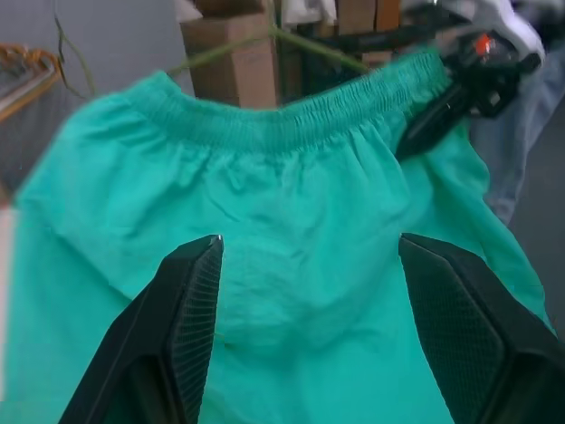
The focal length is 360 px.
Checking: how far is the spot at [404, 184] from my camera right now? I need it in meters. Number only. 0.259
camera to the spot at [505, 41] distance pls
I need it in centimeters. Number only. 23.5
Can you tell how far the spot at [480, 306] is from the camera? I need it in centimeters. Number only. 6.7
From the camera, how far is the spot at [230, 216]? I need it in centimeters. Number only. 25.1
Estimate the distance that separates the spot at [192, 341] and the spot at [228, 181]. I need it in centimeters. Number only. 19.2
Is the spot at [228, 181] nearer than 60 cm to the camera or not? Yep.
